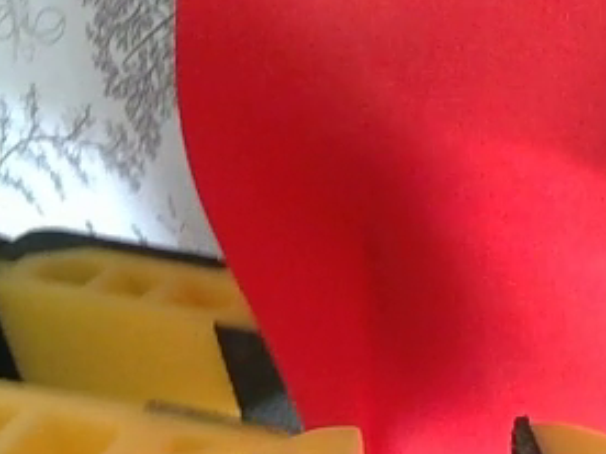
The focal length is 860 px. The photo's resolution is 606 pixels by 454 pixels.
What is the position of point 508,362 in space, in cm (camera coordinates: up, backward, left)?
(-2.1, -13.5, -3.2)

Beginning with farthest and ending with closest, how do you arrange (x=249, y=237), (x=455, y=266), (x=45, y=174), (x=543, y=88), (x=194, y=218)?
(x=45, y=174) > (x=194, y=218) > (x=249, y=237) > (x=455, y=266) > (x=543, y=88)

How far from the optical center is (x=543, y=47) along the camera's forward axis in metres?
0.107

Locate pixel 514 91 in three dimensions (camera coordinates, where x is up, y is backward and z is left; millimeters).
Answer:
(18, -114, -29)

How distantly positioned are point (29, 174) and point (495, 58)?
19.4cm

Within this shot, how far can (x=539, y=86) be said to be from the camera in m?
0.110

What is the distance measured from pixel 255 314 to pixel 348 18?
5.0 cm

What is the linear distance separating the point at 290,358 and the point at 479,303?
31 mm

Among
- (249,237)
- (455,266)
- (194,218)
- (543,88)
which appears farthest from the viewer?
(194,218)

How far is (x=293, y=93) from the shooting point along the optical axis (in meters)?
0.149

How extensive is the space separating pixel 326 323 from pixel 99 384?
0.038m

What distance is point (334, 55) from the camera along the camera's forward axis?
0.138 metres

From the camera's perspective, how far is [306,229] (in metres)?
0.156

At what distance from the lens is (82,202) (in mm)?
252

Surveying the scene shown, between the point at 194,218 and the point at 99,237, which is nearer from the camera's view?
the point at 99,237

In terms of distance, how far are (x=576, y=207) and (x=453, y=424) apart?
0.053 meters

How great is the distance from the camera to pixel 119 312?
14.3 centimetres

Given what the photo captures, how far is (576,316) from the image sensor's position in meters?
0.121

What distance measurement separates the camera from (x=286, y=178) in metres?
0.157

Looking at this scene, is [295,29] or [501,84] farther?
[295,29]

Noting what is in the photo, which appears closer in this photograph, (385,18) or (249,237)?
(385,18)

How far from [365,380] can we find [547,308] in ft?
0.142

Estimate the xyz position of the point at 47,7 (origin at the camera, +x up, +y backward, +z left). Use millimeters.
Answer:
(56, -223, 64)
